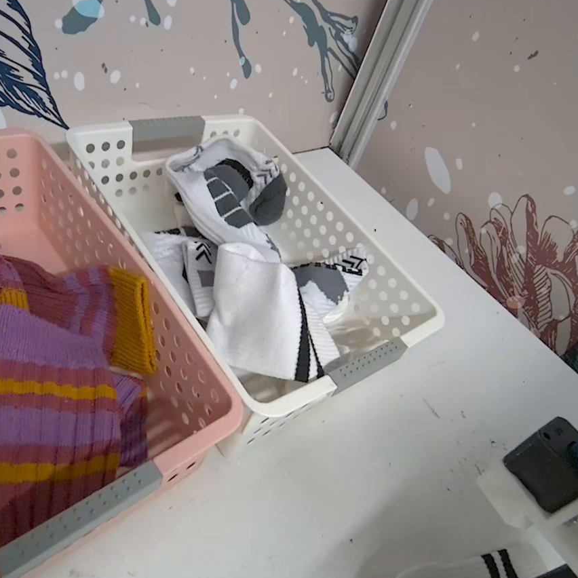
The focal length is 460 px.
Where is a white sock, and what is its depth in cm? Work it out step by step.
Pixel: (267, 332)
Opposite edges: (266, 375), (283, 265)
Span in pixels = sqrt((283 - 266)^2 + (375 - 265)^2) = 111 px
Real span: about 7.0 cm
Distance from the camera = focal length * real span / span in pixels = 460 * 7.0 / 111 = 29.0 cm
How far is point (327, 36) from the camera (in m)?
0.609
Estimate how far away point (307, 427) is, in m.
0.377
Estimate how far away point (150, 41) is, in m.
0.467
